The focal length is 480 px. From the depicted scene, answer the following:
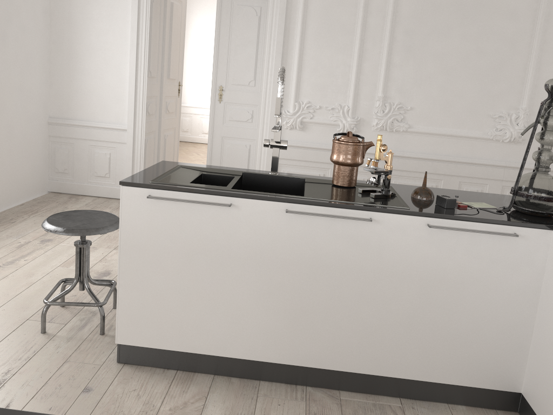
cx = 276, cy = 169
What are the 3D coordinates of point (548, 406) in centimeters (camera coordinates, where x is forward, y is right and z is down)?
(192, 110, 96)

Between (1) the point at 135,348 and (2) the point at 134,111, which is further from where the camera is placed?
(2) the point at 134,111

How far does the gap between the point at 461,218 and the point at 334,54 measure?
10.1 feet

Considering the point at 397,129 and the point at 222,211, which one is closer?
the point at 222,211

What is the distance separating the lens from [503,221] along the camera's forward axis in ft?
6.66

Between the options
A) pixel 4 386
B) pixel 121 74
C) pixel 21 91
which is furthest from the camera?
pixel 121 74

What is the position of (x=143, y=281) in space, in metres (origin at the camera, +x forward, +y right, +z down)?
(2.19, -0.61, 0.51)

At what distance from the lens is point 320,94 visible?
192 inches

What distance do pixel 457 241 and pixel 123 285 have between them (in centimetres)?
151

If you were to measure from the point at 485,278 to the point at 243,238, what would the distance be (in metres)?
1.07

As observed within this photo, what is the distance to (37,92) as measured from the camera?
4.85 metres

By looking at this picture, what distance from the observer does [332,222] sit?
2.08m

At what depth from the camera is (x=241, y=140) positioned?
5.60m

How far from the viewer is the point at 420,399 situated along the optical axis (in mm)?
2197

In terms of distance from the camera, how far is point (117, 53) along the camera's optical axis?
4963 mm

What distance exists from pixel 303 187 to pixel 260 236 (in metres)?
0.55

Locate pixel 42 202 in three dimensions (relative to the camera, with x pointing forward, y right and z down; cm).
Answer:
(483, -237, 33)

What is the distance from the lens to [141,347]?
2254 millimetres

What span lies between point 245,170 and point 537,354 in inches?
64.2

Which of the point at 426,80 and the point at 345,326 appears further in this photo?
the point at 426,80

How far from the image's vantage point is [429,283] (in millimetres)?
2099

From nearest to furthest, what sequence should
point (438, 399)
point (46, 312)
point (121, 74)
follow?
point (438, 399)
point (46, 312)
point (121, 74)

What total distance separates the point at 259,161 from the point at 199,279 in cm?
292
